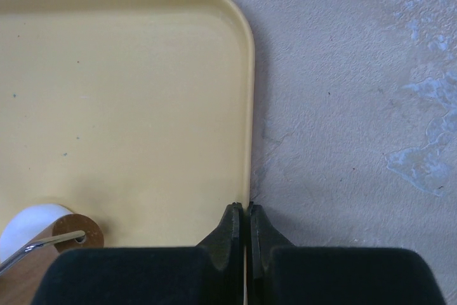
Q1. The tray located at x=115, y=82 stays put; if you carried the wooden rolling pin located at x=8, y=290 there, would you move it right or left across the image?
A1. right

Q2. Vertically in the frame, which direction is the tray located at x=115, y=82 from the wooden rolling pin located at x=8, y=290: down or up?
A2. up

